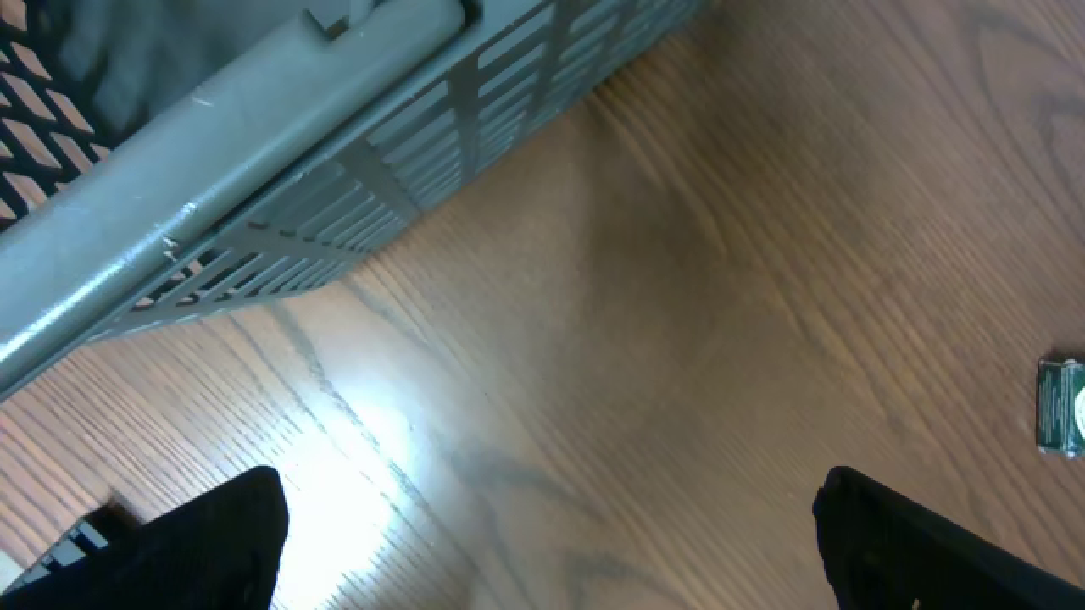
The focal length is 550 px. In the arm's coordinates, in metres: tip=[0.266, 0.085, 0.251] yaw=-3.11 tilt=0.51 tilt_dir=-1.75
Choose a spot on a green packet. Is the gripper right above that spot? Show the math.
Green packet: at (1060, 375)
Where the gripper would land: (499, 376)
Offset right in the image ~ 0.379 m
Offset up in the image ~ 0.000 m
Image right, in the arm's axes = (cos(yaw), sin(yaw)) = (cos(-3.11), sin(-3.11)) = (-1.000, -0.032)
Image up, in the arm's axes = (-sin(yaw), cos(yaw)) = (0.032, -1.000)
Move = offset right * image right + offset up * image up = 0.379 * (-1.000, -0.032) + 0.000 * (0.032, -1.000) = (-0.379, -0.012) m
Goal = tip + move = (0.266, 0.085) + (-0.379, -0.012) = (-0.113, 0.073) m
Distance to move = sqrt((-0.379)**2 + (-0.012)**2) = 0.379 m
Lined up (within 0.02 m)? 0.379 >= 0.02, so no
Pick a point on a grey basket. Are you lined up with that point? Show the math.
Grey basket: at (348, 117)
Where the gripper would land: (499, 376)
Offset right in the image ~ -0.041 m
Offset up in the image ~ 0.075 m
Image right, in the arm's axes = (cos(yaw), sin(yaw)) = (cos(-3.11), sin(-3.11)) = (-1.000, -0.032)
Image up, in the arm's axes = (-sin(yaw), cos(yaw)) = (0.032, -1.000)
Move = offset right * image right + offset up * image up = -0.041 * (-1.000, -0.032) + 0.075 * (0.032, -1.000) = (0.043, -0.074) m
Goal = tip + move = (0.266, 0.085) + (0.043, -0.074) = (0.309, 0.011) m
Distance to move = sqrt(0.043**2 + (-0.074)**2) = 0.086 m
Lined up (within 0.02 m)? 0.086 >= 0.02, so no
